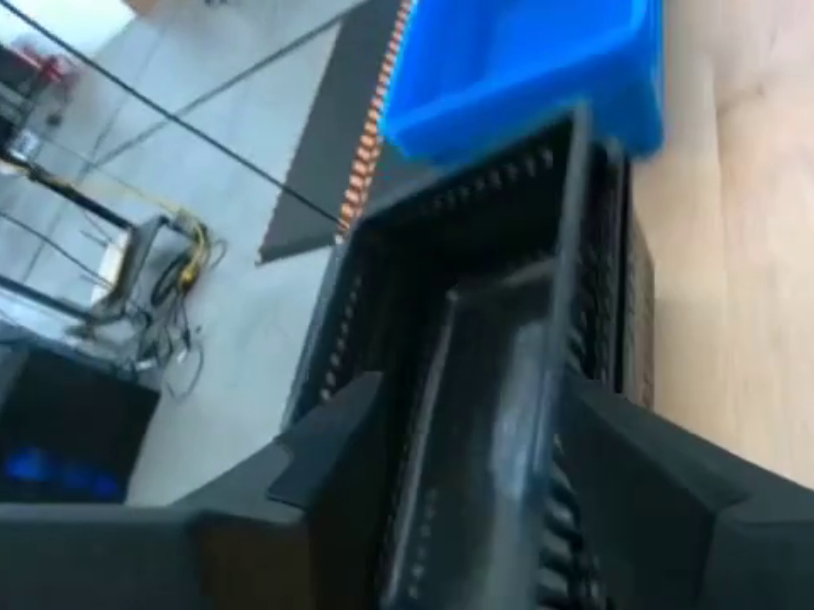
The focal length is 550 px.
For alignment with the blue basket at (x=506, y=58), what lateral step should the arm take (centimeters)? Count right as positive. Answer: +4
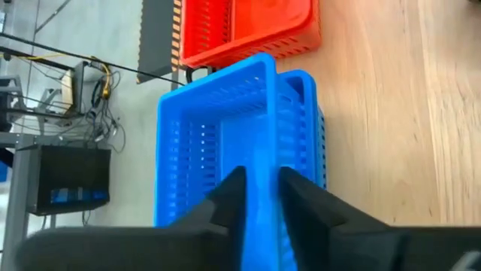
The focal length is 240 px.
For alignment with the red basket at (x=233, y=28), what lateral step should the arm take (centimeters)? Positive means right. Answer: -2
